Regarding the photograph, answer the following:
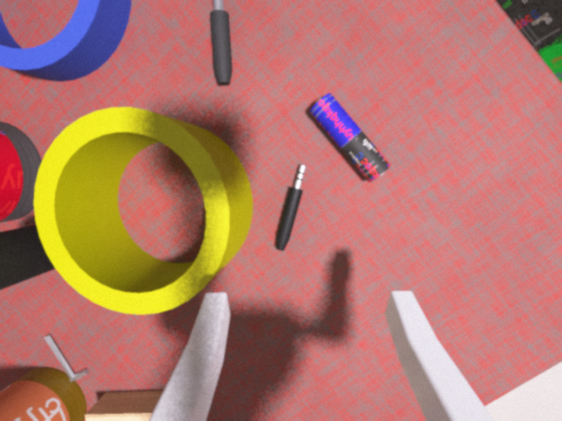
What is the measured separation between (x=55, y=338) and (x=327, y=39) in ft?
0.86

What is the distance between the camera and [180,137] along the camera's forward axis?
139 mm

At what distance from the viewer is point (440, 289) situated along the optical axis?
18.1cm

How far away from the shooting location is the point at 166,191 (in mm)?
195

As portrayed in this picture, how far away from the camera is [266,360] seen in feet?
0.66

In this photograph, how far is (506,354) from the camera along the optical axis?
0.18 meters

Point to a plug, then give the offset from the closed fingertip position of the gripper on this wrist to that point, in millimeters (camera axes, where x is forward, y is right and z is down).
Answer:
[290, 211], offset (48, -6, -38)

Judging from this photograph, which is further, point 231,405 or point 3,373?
point 3,373

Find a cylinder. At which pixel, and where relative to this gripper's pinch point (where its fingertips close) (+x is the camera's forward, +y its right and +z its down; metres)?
(22,256), offset (0.025, -0.137, -0.016)

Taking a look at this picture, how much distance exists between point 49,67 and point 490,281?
0.27 m

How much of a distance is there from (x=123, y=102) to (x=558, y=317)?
27.7 cm

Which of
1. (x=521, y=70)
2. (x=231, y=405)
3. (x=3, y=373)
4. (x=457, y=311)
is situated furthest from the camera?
(x=3, y=373)

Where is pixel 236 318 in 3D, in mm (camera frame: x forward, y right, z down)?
(200, -28, 68)

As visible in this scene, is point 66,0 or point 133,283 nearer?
point 133,283

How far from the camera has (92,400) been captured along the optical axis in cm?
22.3

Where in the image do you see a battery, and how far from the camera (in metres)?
(349,138), 0.163 metres

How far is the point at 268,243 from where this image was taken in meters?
0.19

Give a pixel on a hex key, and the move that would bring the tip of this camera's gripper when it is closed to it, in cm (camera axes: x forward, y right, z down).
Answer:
(63, 360), offset (8.9, -16.1, 6.5)

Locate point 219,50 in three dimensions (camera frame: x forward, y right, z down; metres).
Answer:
(0.169, -0.032, -0.085)

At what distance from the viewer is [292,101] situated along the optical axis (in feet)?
0.58

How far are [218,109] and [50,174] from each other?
0.296ft
